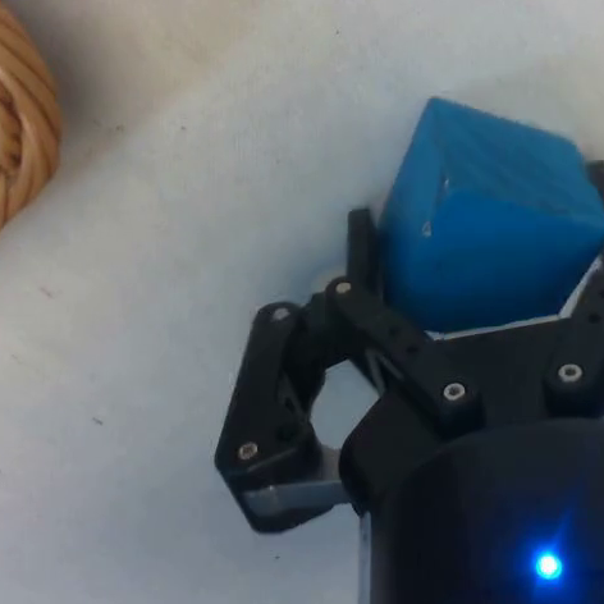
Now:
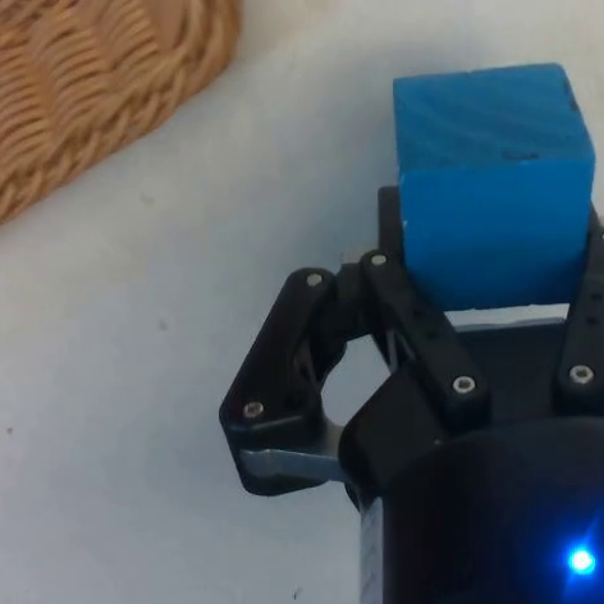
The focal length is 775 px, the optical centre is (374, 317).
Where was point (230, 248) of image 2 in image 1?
[157, 330]
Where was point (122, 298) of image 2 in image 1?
[47, 391]
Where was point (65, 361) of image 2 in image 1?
[3, 458]
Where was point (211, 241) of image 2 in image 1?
[133, 324]
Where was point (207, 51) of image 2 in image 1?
[23, 160]
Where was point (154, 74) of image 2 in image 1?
out of view
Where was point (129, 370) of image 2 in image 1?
[75, 460]
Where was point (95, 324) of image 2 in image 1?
[25, 419]
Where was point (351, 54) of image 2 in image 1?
[251, 108]
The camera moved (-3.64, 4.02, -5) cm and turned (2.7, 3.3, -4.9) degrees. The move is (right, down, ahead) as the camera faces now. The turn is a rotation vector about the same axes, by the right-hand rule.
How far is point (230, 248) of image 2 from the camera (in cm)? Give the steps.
Same point in image 1: (157, 330)
Lens distortion: small
With the camera's turn undone = (157, 330) rotated by (-2.7, -3.3, 4.9) degrees = (106, 346)
Disparity in x = 106 - 230 = -124 px
Pixels from centre = 106 - 374 = -268 px
Depth = (focal length × move right - pixels from centre × move ahead) / disparity = (775 × (-3.64) - (-268) × (-5)) / (-124) = (-2821 - 1340) / (-124) = -4161 / (-124) = 33.6 cm
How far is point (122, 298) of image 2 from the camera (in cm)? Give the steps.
Same point in image 1: (47, 391)
Lens distortion: small
With the camera's turn undone = (47, 391) rotated by (-2.7, -3.3, 4.9) degrees = (-16, 399)
Disparity in x = -16 - 122 = -138 px
Pixels from centre = -16 - 374 = -390 px
Depth = (focal length × move right - pixels from centre × move ahead) / disparity = (775 × (-3.64) - (-390) × (-5)) / (-138) = (-2821 - 1950) / (-138) = -4771 / (-138) = 34.6 cm
